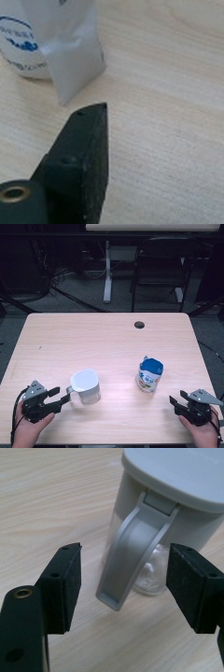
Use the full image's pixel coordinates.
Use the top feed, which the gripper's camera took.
Query: Find which of point <101, 208> and point <143, 82> lies farther from the camera.
Result: point <143, 82>
Query: How much farther off is point <19, 97> than point <54, 152> (metres)? Round it. Number only.
Result: 0.10
Query: Given point <32, 64> and point <7, 75>, return the one closer to the camera.
Result: point <32, 64>
Query: distance from camera to point <211, 10> (metres)? Round it. Number only.
Result: 0.20
Query: Let me check the distance from point <7, 75> to point <54, 152>. In metres, please. Round it. Number only.
Result: 0.12
